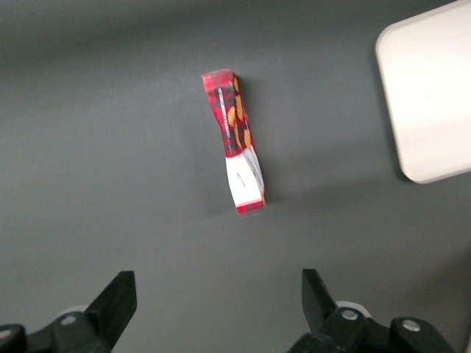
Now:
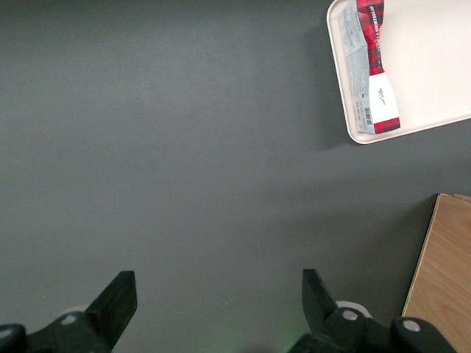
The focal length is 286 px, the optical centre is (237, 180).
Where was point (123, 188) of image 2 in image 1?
[158, 241]
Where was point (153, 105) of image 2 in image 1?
[188, 153]
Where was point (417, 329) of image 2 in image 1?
on the gripper
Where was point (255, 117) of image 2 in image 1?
[300, 160]
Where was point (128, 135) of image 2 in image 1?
[162, 186]
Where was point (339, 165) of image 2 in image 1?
[394, 206]
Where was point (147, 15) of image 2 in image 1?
[177, 57]
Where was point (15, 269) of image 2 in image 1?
hidden
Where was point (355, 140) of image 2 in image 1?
[409, 177]
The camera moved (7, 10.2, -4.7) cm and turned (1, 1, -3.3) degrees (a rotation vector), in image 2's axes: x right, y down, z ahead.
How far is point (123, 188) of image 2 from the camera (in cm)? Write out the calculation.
In image 1: (158, 241)
Lens distortion: small
Corrected for the turn = (158, 241) rotated by (-1, -1, 3.3) degrees = (149, 242)
Shift in y = 242 - 188 = 54 px
Pixels from centre = 242 - 180 = 62 px
Depth = (focal length · move down - pixels from centre · move ahead) / shift = (286 · 10.2 - 62 · (-4.7)) / 54 = (2917.2 - (-291.4)) / 54 = 3208.6 / 54 = 59.4 cm
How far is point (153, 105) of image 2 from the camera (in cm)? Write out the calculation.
In image 1: (188, 153)
Lens distortion: small
Corrected for the turn = (188, 153) rotated by (-1, -1, 3.3) degrees = (184, 155)
Shift in y = 155 - 105 = 50 px
Pixels from centre = 155 - 180 = -25 px
Depth = (focal length · move down - pixels from centre · move ahead) / shift = (286 · 10.2 - (-25) · (-4.7)) / 50 = (2917.2 - 117.5) / 50 = 2799.7 / 50 = 56.0 cm
